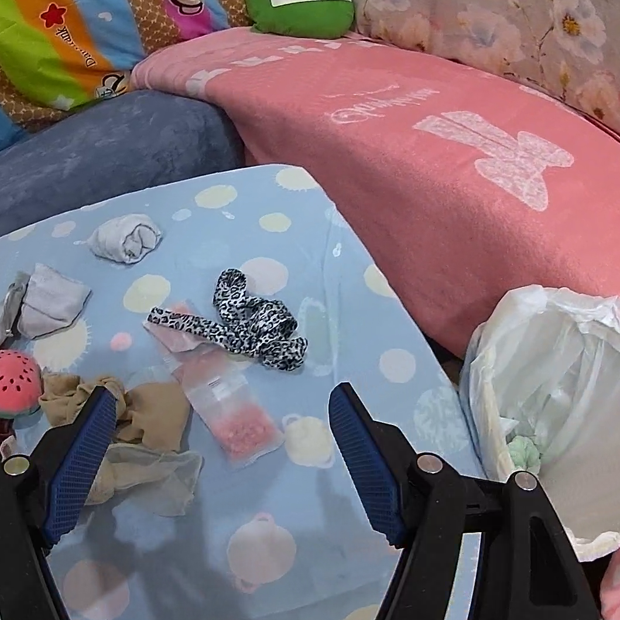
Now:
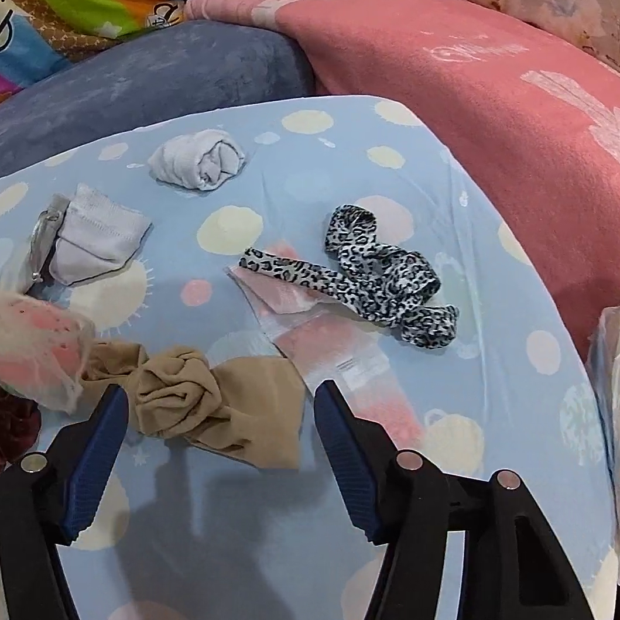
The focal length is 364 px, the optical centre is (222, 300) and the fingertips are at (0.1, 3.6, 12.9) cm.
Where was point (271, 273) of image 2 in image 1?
[167, 324]
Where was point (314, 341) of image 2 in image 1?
[195, 370]
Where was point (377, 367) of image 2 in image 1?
[237, 385]
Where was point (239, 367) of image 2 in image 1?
[145, 390]
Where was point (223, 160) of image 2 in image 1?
[143, 238]
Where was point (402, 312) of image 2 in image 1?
[259, 345]
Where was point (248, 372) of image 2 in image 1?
[150, 393]
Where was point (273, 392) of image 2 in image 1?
[165, 405]
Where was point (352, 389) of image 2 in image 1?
[218, 399]
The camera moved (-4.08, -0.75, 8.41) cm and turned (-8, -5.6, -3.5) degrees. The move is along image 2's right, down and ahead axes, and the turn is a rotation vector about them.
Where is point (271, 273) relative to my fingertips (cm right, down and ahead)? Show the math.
In image 1: (167, 324)
Lens distortion: small
Corrected for the turn = (167, 324) rotated by (8, 5.6, 3.5) degrees = (203, 271)
Shift in x = 203 − 271 = -68 px
Pixels from centre = 203 − 222 = -19 px
Depth = (focal length × move right − pixels from centre × move ahead) ÷ shift = (364 × (-4.08) − (-19) × 8.41) ÷ (-68) = (-1485.12 − (-159.79)) ÷ (-68) = -1325.33 ÷ (-68) = 19.5 cm
Right of the camera = (x − centre x) × depth ÷ focal length = (271 − 222) × 19.5 ÷ 364 = 2.6 cm
Down from the camera = (y − centre y) × depth ÷ focal length = (273 − 300) × 19.5 ÷ 364 = -1.4 cm
From the fingertips = (right, down, depth) − fingertips = (2.6, -1.4, 19.5) − (0.1, 3.6, 12.9) = (2.5, -5.0, 6.6) cm
Between the fingers? no
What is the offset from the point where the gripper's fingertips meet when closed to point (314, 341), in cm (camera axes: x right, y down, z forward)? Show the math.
In image 1: (195, 370)
Lens distortion: small
Corrected for the turn = (195, 370) rotated by (8, 5.6, 3.5) degrees = (228, 318)
Shift in x = 228 − 314 = -86 px
Pixels from centre = 228 − 222 = 6 px
Depth = (focal length × move right − pixels from centre × move ahead) ÷ shift = (364 × (-4.08) − 6 × 8.41) ÷ (-86) = (-1485.12 − 50.46) ÷ (-86) = -1535.58 ÷ (-86) = 17.9 cm
Right of the camera = (x − centre x) × depth ÷ focal length = (314 − 222) × 17.9 ÷ 364 = 4.5 cm
Down from the camera = (y − centre y) × depth ÷ focal length = (341 − 300) × 17.9 ÷ 364 = 2.0 cm
From the fingertips = (right, down, depth) − fingertips = (4.5, 2.0, 17.9) − (0.1, 3.6, 12.9) = (4.4, -1.6, 5.0) cm
Between the fingers? no
